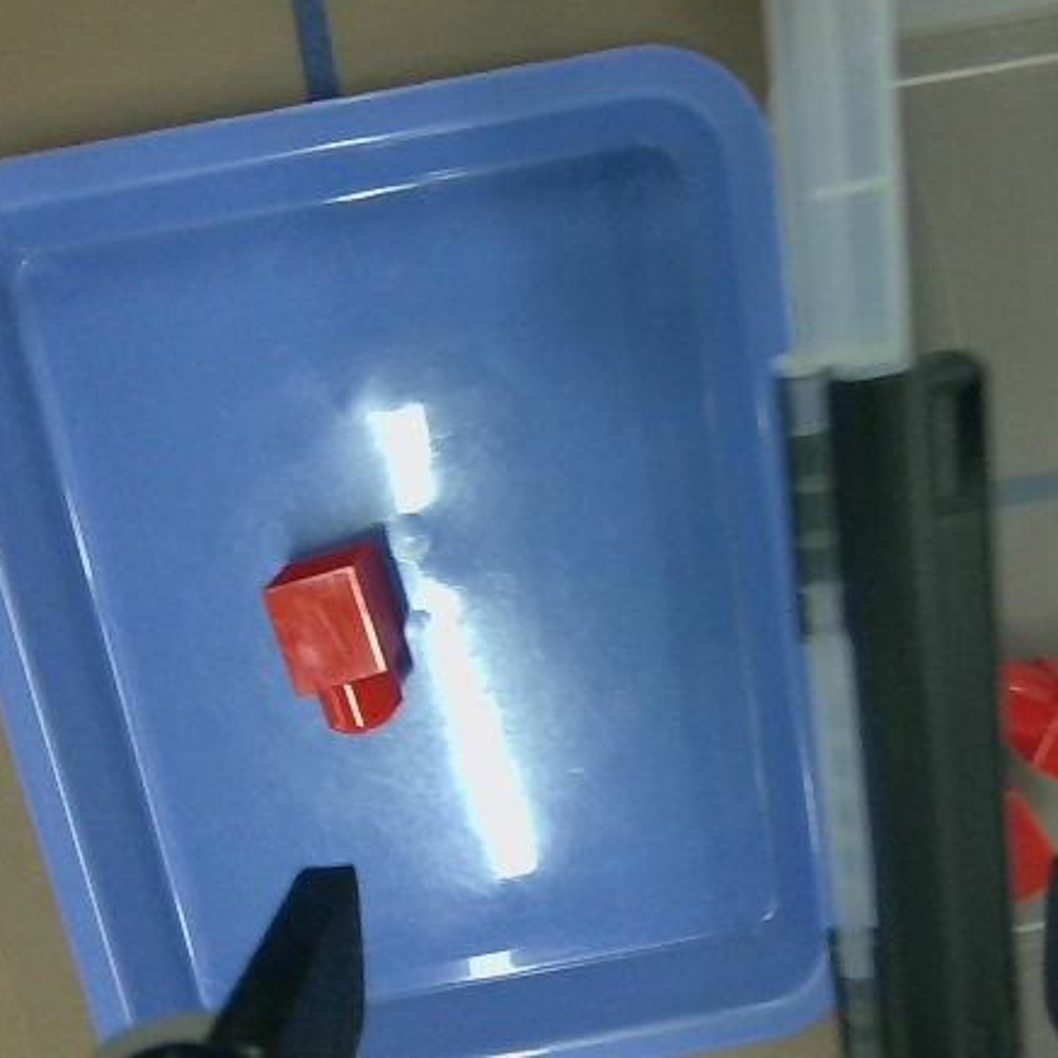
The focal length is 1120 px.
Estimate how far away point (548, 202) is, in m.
0.361
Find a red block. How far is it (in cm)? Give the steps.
Location: (330, 604)
Edges: (315, 558), (372, 728)
Span in the image = √((372 - 315)² + (728 - 558)²) = 179 px
Physical span ≈ 5.8 cm
Distance from the camera = focal length × physical span / span in the image = 1120 × 5.8 / 179 = 36.3 cm
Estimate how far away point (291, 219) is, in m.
0.366
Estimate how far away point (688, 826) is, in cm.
40.6
